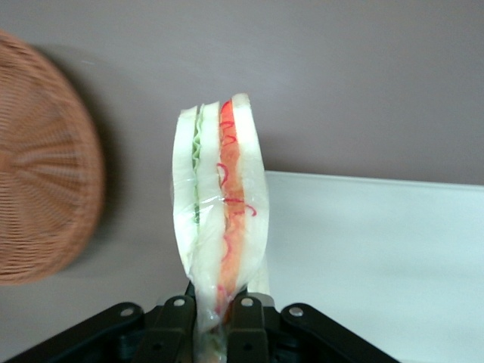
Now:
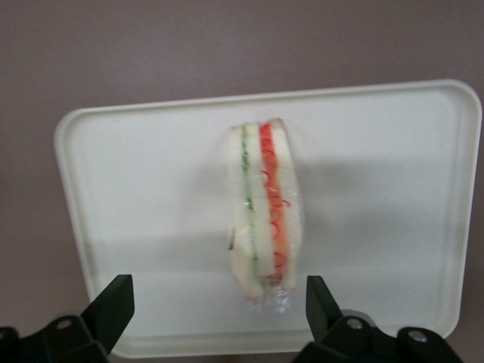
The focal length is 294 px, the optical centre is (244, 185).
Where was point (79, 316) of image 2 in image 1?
on the gripper
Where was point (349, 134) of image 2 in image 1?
[462, 217]
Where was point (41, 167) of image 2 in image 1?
hidden
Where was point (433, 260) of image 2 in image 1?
out of view
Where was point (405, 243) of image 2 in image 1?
out of view
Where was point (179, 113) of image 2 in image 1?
[335, 182]
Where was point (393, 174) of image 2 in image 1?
out of view
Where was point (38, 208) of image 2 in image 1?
hidden
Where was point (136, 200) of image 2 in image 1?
[284, 240]
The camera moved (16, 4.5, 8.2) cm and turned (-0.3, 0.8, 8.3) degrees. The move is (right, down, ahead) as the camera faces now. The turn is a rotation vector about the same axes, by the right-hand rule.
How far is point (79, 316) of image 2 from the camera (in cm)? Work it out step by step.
Same point in image 1: it moves with the camera, so can't triangulate
Estimated depth: about 11.2 cm
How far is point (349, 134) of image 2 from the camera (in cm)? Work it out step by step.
Same point in image 1: (462, 217)
Lens distortion: small
With the camera's turn undone = (462, 217) rotated by (0.3, -0.8, -8.3) degrees = (458, 184)
Shift in x = 458 - 349 = 109 px
Pixels from centre = 458 - 244 = 214 px
Depth = (focal length * move right - pixels from centre * move ahead) / shift = (294 * 16 - 214 * 8.2) / 109 = (4704 - 1754.8) / 109 = 2949.2 / 109 = 27.1 cm
